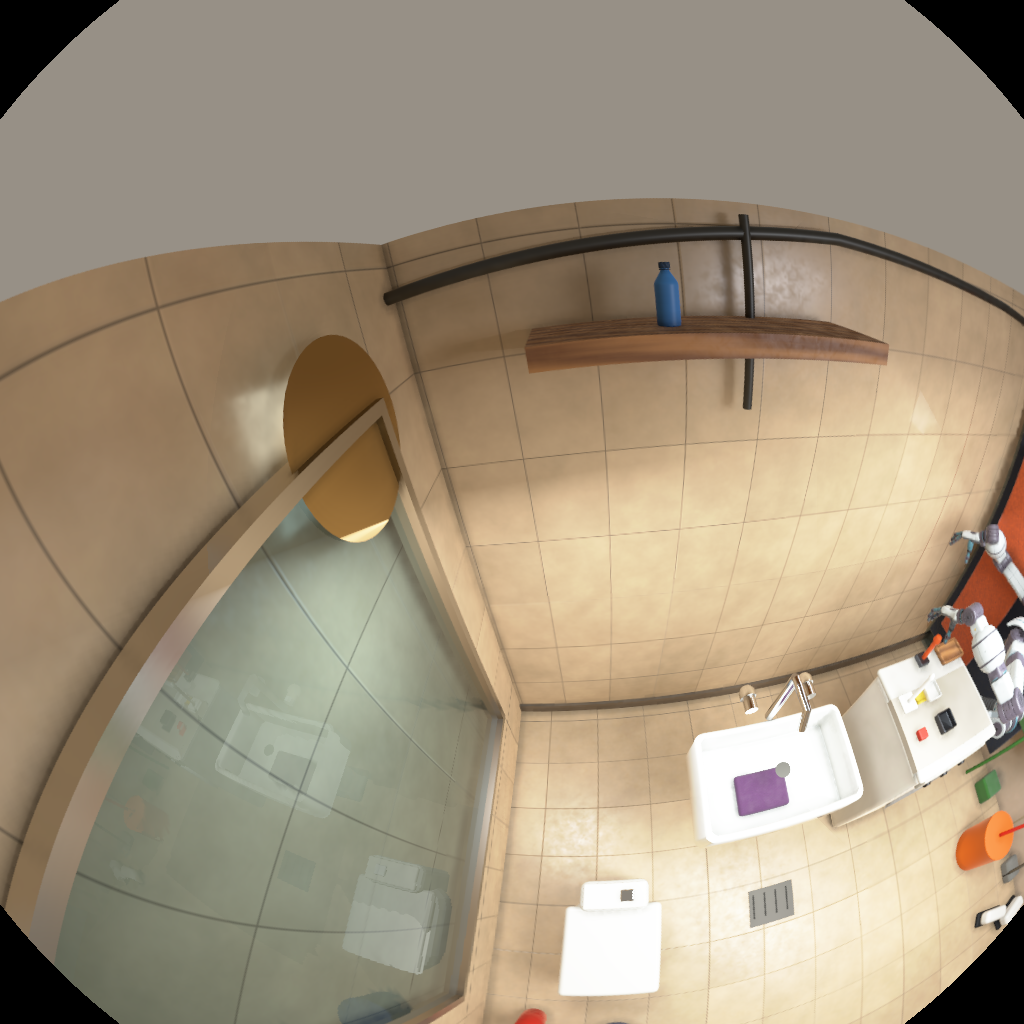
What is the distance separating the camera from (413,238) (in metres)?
0.92

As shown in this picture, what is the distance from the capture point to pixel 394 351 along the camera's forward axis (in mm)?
1039

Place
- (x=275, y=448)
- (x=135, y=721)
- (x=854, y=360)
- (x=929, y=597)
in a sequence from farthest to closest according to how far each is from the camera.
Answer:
(x=929, y=597)
(x=854, y=360)
(x=275, y=448)
(x=135, y=721)

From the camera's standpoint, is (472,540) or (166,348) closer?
(166,348)

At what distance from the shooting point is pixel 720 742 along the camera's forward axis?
4.192ft

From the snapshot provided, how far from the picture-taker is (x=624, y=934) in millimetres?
872

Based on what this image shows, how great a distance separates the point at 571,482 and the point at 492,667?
1.01m

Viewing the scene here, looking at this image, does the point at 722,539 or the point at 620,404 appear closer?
the point at 620,404

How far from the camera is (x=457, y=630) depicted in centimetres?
115.1

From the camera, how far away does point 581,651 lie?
191.8 centimetres

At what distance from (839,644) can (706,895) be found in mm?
1726

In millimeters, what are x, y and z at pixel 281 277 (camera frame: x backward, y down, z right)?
(-548, -441, -434)

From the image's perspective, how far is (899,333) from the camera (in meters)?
0.81

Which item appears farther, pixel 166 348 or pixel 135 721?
pixel 166 348

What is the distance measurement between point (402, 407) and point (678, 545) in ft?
3.77

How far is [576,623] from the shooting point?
70.37 inches

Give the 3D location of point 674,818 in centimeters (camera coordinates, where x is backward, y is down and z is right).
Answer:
(-154.4, 169.2, 89.7)

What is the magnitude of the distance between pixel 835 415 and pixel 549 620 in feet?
5.01

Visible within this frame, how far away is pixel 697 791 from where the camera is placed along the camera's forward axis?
111.1 centimetres

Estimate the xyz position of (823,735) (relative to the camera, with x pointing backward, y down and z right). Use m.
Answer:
(-1.163, 1.024, 1.427)

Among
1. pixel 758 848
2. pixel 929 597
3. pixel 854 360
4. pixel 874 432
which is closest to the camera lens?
pixel 854 360

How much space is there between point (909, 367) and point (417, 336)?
1.86 m

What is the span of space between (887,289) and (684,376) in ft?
3.04
